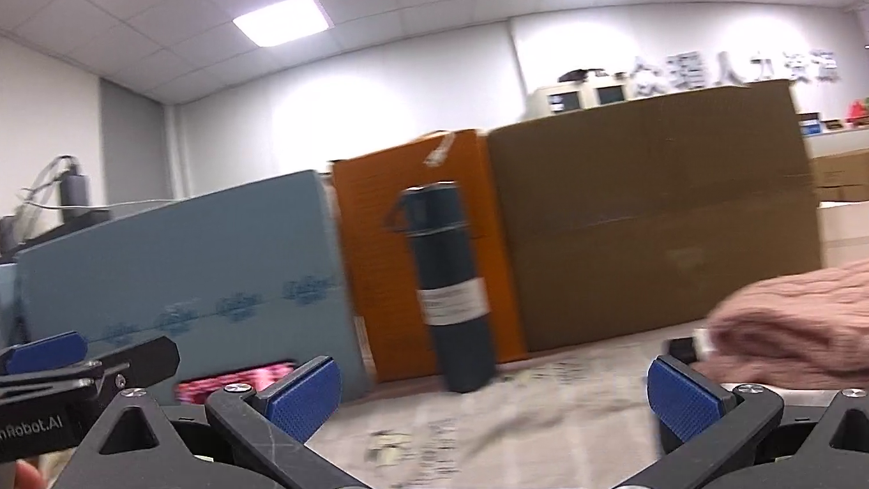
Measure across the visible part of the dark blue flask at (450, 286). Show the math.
Real span ≈ 7.0 cm
Opposite edges: (418, 294), (483, 280)
Span in pixels = √((483 − 418)² + (294 − 280)²) = 66 px
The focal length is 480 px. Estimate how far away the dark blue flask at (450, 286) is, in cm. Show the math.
Depth = focal length × real span / span in pixels = 480 × 7.0 / 66 = 50.9 cm
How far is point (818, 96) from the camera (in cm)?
411.9
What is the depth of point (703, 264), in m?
0.542
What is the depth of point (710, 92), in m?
0.517
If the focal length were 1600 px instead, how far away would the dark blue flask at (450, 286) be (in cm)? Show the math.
Depth = focal length × real span / span in pixels = 1600 × 7.0 / 66 = 169.7 cm
